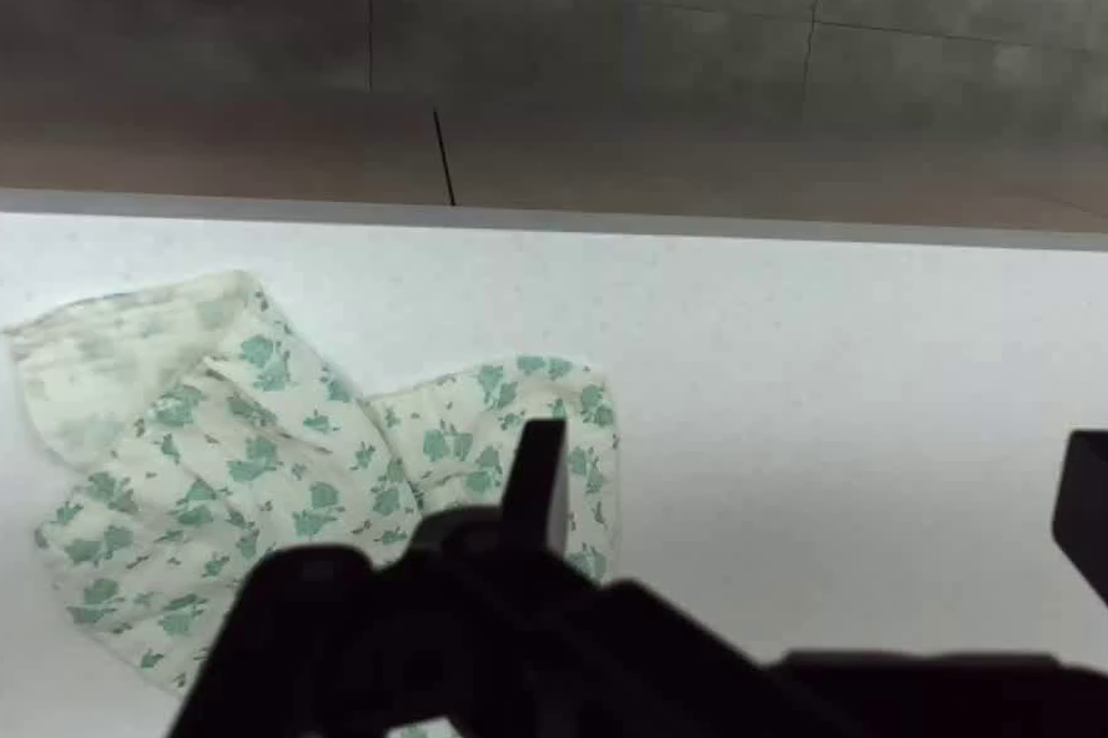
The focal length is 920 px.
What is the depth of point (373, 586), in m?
0.110
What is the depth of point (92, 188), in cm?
41.2
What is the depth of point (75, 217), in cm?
37.1
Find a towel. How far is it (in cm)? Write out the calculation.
Pixel: (231, 476)
Endpoints: (51, 512), (612, 400)
Size in the image = sqrt((612 - 51)**2 + (512 - 400)**2) = 572 px
Real size ~ 25.4 cm
Depth = focal length * real size / size in the image = 920 * 25.4 / 572 = 40.9 cm
